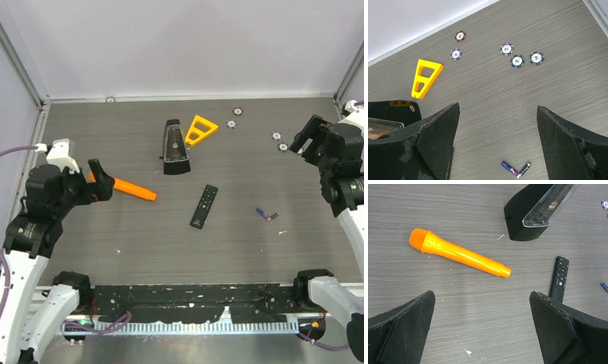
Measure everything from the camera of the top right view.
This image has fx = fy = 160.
(1) What's the depth to the batteries at (509, 168)?
(a) 376 mm (b) 694 mm
Solution: (a) 376 mm
(2) Which way to the batteries at (509, 168) from the tool tip, left or right?
(a) right (b) left
Solution: (a) right
